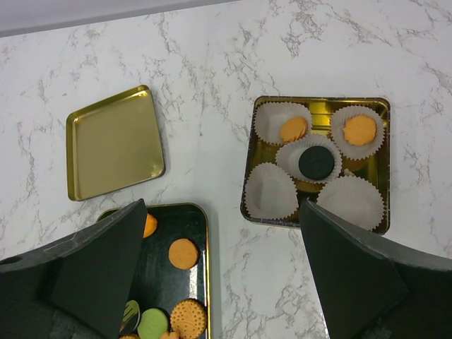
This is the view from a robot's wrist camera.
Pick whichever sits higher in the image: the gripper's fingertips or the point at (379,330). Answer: The gripper's fingertips.
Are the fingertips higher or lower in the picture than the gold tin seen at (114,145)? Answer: Lower.
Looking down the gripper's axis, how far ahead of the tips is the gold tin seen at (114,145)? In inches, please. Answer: 10.5 inches.
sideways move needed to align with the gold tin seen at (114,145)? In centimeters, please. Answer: 19.0 centimeters left.
